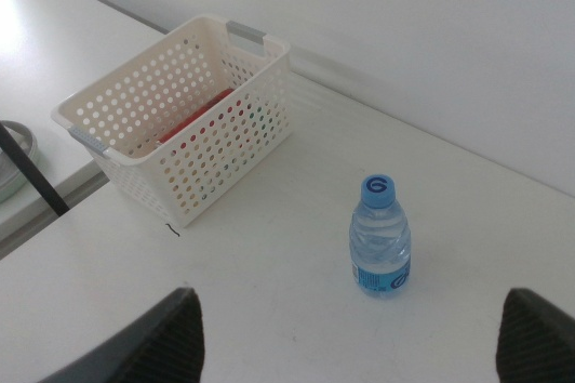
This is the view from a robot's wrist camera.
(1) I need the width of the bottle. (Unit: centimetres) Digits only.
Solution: 6
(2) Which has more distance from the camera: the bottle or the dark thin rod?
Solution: dark thin rod
